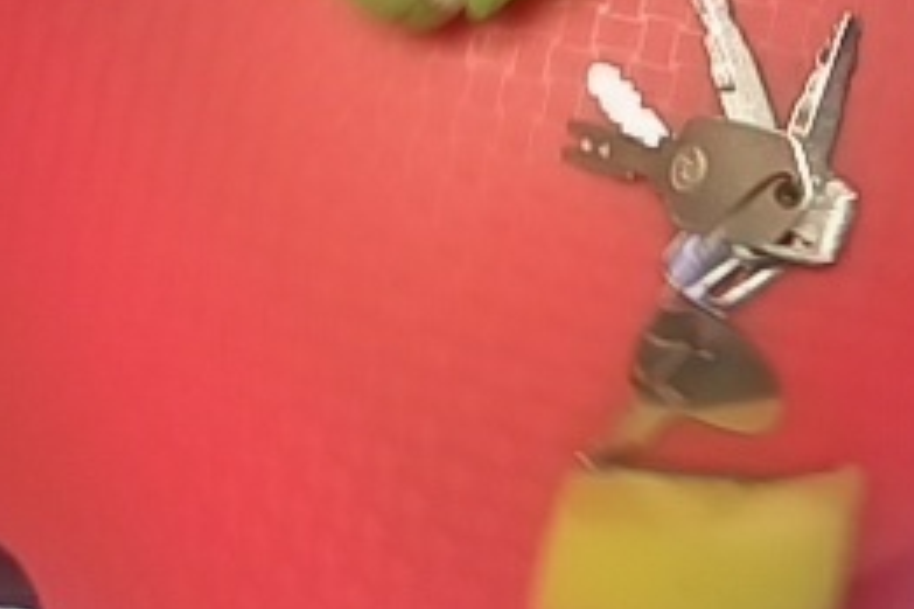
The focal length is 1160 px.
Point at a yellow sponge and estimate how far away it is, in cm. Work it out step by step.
Pixel: (712, 579)
Edge pixels: (550, 534), (841, 598)
Size in pixels = sqrt((841 - 550)^2 + (598 - 534)^2) = 298 px
Physical size: about 5.5 cm
Depth = focal length * physical size / size in pixels = 1160 * 5.5 / 298 = 21.4 cm
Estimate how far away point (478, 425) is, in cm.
24.0
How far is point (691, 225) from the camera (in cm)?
22.7
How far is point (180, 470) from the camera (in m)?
0.25
